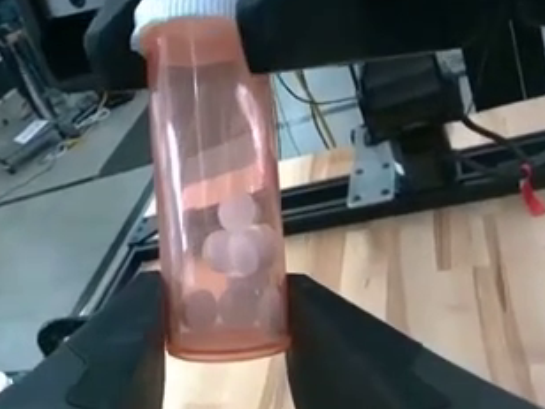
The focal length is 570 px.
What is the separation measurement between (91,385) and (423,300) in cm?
48.1

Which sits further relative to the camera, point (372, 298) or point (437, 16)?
point (372, 298)

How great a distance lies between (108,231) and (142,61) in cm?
273.2

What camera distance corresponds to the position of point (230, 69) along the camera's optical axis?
100 millimetres

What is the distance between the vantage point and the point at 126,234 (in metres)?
2.62

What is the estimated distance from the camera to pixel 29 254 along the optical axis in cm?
280.5

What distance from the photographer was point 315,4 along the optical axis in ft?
0.34

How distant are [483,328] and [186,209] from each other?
0.42 metres

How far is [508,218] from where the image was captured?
1.854ft

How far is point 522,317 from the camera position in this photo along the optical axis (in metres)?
0.47

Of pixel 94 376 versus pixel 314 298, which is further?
pixel 314 298

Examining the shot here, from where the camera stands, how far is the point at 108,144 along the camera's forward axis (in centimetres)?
374.4

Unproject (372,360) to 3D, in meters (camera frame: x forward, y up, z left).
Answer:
(0.074, -0.019, -0.012)

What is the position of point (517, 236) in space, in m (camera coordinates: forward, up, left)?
(0.542, -0.028, -0.209)

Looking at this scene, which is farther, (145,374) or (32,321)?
(32,321)

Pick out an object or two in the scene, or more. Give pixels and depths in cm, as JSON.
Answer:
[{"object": "pink pill bottle", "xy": [216, 185], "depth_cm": 9.8}]

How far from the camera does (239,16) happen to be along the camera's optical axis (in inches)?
3.59

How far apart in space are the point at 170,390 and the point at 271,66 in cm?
48.3
